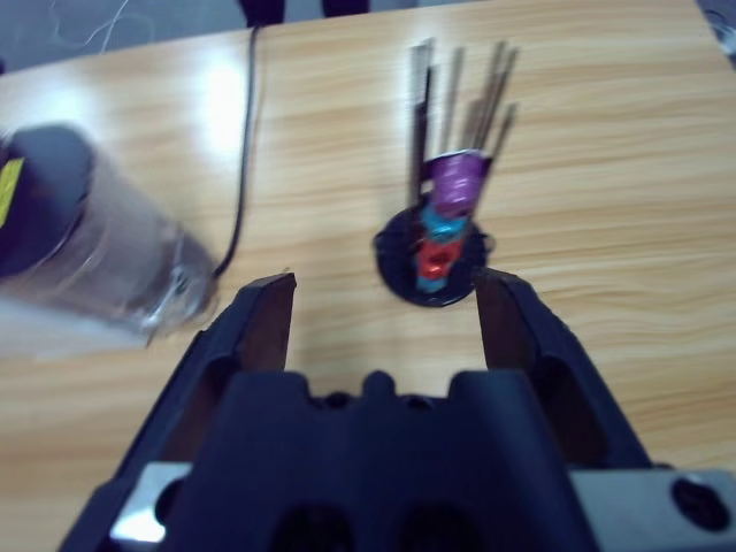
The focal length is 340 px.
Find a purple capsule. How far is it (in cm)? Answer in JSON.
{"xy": [458, 173], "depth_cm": 17.7}
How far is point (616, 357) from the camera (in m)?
0.308
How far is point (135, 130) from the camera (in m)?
0.415
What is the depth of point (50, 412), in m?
0.319
